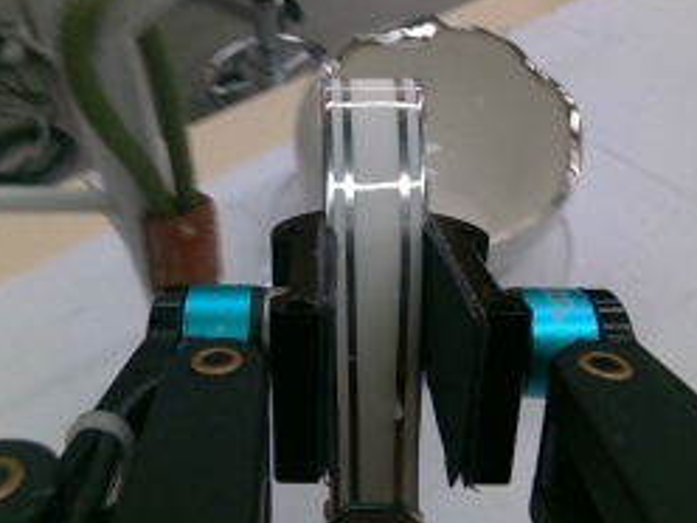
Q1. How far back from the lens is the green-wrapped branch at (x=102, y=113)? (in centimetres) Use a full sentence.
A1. The range from the camera to the green-wrapped branch at (x=102, y=113) is 14.5 cm.

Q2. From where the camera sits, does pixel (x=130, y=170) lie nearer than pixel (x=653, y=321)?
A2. yep

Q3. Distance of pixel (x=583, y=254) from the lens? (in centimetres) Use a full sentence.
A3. In this image, the depth of pixel (x=583, y=254) is roughly 34.9 cm.

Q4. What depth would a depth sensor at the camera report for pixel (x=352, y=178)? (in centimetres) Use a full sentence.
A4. The estimated depth of pixel (x=352, y=178) from the camera is 9.4 cm.

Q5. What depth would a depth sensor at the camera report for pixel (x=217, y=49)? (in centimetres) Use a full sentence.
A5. Measured from the camera, pixel (x=217, y=49) is 170.6 cm away.

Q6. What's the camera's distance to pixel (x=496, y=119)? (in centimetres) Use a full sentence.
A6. In camera coordinates, pixel (x=496, y=119) has a depth of 32.2 cm.

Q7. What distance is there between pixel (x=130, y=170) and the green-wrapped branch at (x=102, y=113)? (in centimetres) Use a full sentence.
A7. The real-world distance between pixel (x=130, y=170) and the green-wrapped branch at (x=102, y=113) is approximately 2.0 cm.

